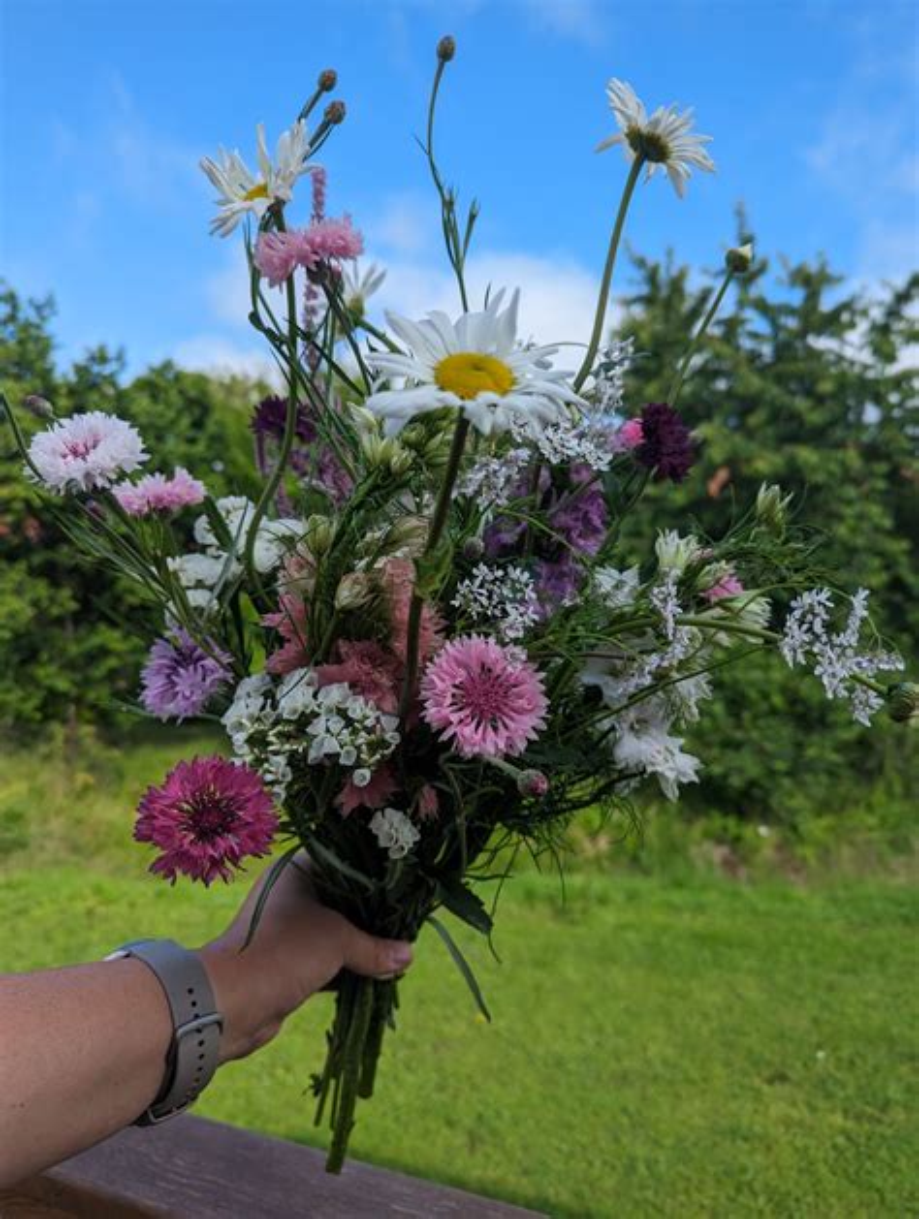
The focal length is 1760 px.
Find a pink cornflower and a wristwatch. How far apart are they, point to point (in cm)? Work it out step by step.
Pink cornflower: pixel (206, 818), depth ~ 60.4 cm
Wristwatch: pixel (185, 1024), depth ~ 60.3 cm
Difference across the image ~ 7.1 cm
Depth difference = 60.4 - 60.3 = 0.1 cm
Total distance = sqrt(difference across the image**2 + depth difference**2) = sqrt(7.1**2 + 0.1**2) = 7.1 cm
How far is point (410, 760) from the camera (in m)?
0.644
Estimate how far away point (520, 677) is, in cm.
59.6
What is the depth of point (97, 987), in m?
0.584
